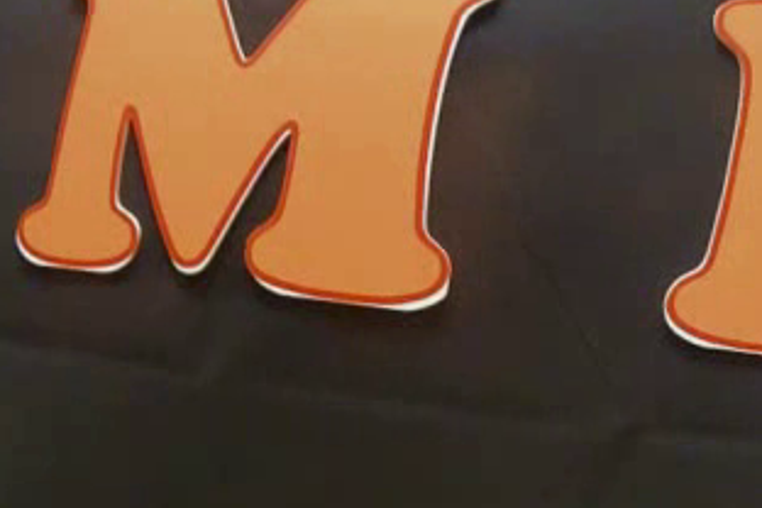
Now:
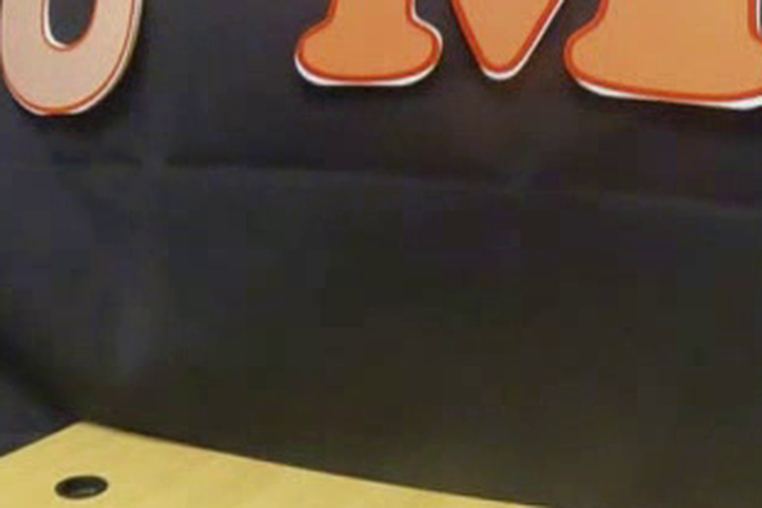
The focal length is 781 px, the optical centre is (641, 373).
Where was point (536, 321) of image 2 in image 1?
[228, 501]
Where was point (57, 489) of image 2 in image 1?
out of view
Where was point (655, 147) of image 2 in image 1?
[333, 342]
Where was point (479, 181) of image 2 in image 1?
[172, 368]
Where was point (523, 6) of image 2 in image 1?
[211, 198]
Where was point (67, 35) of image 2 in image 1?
out of view
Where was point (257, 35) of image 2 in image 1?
out of view
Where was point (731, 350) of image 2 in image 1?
out of view
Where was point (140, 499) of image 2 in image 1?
out of view
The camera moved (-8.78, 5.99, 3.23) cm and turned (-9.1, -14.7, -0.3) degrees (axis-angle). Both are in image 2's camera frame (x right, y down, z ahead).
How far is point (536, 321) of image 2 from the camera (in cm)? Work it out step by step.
Same point in image 1: (228, 501)
Lens distortion: too large to triangulate
Estimated depth ~ 55.0 cm
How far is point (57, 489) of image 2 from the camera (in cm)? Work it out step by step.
Same point in image 1: out of view, so can't triangulate
Estimated depth ~ 53.1 cm
